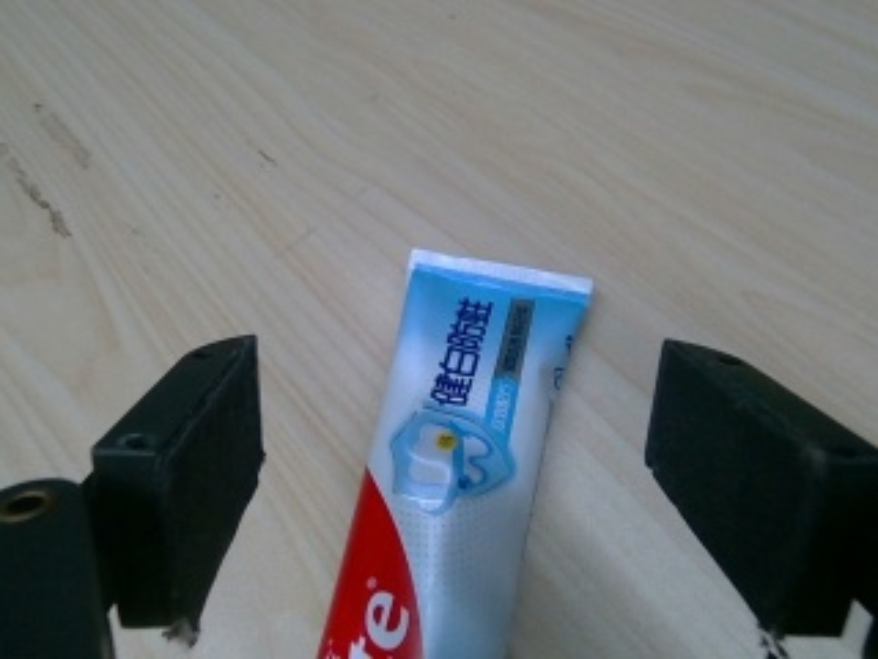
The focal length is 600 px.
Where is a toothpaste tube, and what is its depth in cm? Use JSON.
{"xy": [492, 314], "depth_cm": 18.6}
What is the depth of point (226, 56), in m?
0.28
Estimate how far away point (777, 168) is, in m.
0.22
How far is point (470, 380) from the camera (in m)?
0.17
